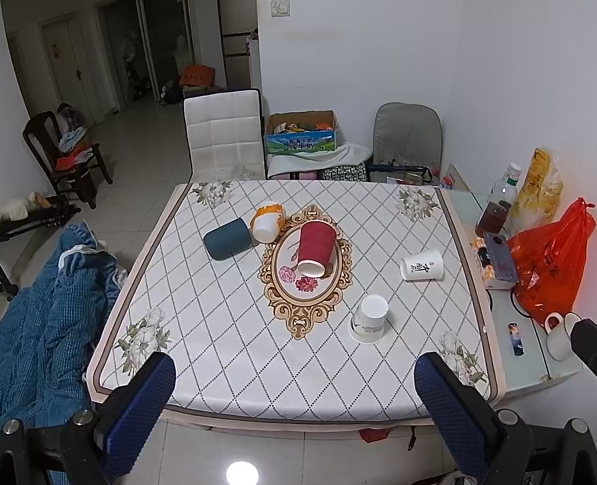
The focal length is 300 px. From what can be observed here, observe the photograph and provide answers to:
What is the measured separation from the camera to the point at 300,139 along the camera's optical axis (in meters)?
1.402

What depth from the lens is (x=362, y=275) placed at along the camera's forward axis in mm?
693

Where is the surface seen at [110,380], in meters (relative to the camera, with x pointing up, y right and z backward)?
(-0.285, -0.404, -0.489)

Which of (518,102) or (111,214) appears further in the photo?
(111,214)

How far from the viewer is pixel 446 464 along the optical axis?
34.79 inches

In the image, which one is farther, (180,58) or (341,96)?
(180,58)

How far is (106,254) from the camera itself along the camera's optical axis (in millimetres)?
1120

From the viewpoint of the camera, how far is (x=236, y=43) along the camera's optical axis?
3.327 metres

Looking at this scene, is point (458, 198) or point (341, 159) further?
point (341, 159)

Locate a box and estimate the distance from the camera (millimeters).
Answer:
[301,132], 1381 millimeters

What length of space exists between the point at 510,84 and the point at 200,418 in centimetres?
138.8

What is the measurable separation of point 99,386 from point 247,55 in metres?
4.171

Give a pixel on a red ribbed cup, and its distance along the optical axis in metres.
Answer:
(314,249), 0.664 metres

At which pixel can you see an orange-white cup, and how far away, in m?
(267, 222), 0.734 m

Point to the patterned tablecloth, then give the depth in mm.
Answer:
[243, 355], 555 mm

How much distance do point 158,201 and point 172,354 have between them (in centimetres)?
191.0

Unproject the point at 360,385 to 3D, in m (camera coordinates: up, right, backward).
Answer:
(-0.267, 0.120, -0.506)

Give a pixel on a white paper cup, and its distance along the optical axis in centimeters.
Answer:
[369, 319], 51.9 centimeters

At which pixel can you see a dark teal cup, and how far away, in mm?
(227, 240), 706 mm

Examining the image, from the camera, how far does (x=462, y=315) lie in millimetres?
605

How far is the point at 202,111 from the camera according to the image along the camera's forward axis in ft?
4.544

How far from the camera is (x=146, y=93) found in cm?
423.8

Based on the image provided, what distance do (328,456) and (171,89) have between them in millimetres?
4528
